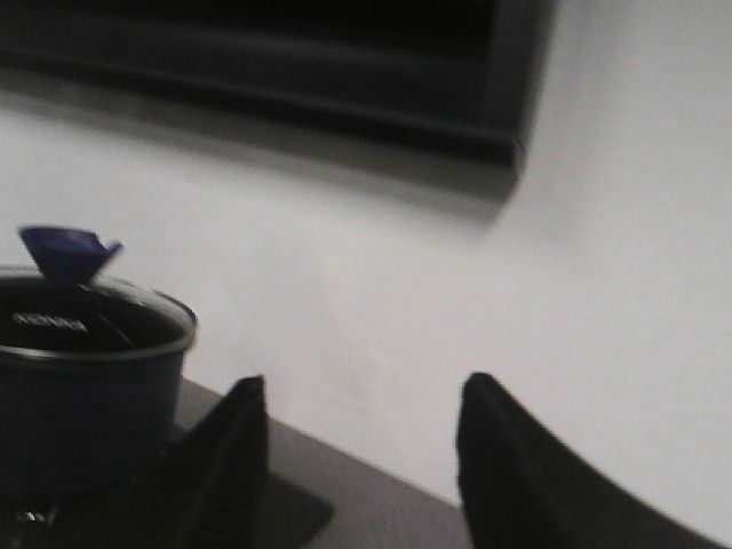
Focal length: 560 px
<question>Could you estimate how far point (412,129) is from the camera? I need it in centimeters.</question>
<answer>50.8 cm, roughly.</answer>
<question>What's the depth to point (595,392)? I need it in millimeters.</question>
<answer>Its depth is about 501 mm.</answer>
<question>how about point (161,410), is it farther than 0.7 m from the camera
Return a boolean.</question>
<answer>False</answer>
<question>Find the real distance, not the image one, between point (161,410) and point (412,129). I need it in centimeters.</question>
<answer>I'd say 31.0 cm.</answer>
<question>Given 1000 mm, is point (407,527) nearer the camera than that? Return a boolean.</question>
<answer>True</answer>
